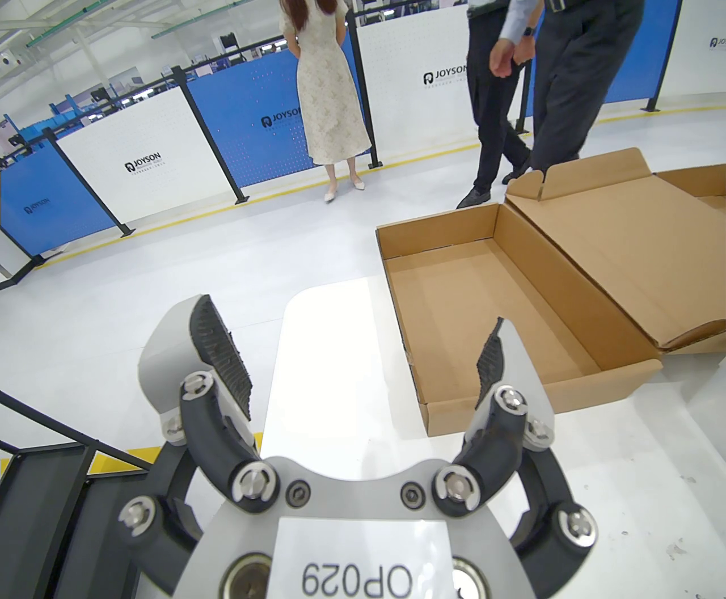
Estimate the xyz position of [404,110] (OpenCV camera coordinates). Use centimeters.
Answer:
(47.1, -176.2, 240.2)

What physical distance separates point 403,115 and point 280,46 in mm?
1161

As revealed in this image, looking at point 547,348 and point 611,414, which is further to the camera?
point 547,348

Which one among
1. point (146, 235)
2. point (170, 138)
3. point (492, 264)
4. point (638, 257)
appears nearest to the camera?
point (638, 257)

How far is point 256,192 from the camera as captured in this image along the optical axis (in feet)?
8.95

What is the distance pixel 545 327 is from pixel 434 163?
8.140ft

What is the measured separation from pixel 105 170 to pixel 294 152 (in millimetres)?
1772

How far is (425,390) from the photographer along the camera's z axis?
31.1 centimetres

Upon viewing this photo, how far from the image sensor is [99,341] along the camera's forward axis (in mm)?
1654

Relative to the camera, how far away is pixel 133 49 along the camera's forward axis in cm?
276.5

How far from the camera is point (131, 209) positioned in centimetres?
265.1

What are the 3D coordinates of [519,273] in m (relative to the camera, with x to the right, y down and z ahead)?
(0.255, -0.048, 0.408)

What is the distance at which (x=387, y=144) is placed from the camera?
2.59 meters

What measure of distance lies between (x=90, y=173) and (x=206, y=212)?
1.09m

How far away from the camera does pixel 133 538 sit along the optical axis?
5.6 centimetres

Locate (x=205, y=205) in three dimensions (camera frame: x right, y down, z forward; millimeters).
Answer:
(-1501, -1017, 2736)

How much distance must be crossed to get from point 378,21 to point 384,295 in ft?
8.81

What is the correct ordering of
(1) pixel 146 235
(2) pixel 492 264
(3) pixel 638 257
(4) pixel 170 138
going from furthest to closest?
(1) pixel 146 235
(4) pixel 170 138
(2) pixel 492 264
(3) pixel 638 257

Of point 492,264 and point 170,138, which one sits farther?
point 170,138

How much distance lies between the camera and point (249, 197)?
2.70 metres

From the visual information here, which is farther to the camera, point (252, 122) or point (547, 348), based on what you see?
point (252, 122)

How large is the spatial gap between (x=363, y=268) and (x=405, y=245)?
3.692ft

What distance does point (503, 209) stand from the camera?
1.418 feet
